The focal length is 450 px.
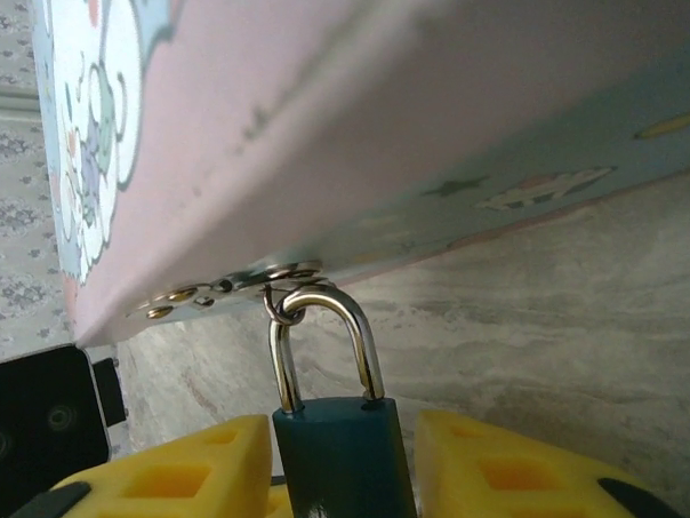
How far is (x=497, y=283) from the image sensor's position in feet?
0.323

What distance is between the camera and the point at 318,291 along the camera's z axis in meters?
0.089

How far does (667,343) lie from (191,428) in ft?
1.029

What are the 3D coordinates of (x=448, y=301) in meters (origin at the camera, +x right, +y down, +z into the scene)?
(0.025, 0.010, 0.110)

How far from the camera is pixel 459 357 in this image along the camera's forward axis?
10.9 cm

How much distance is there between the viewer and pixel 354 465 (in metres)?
0.081

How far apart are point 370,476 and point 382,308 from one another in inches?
2.23

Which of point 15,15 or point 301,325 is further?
point 15,15

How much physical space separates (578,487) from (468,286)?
0.166 ft

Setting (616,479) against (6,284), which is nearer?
(616,479)

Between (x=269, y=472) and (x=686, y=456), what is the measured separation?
0.228 feet

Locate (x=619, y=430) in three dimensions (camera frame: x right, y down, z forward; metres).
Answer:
(0.050, 0.031, 0.080)

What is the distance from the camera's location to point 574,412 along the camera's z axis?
0.087 meters

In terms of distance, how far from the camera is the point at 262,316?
0.201 m

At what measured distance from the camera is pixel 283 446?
0.087 m

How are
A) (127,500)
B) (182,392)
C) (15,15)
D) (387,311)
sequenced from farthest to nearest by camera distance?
(15,15) > (182,392) > (387,311) > (127,500)

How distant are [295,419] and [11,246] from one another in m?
0.691

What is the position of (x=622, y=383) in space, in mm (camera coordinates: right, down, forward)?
(49, 22, 79)

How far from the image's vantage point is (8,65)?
0.563 m

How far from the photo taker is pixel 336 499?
3.22 inches

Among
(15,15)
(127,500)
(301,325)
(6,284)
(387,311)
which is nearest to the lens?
(127,500)

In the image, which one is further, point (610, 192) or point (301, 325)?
point (301, 325)
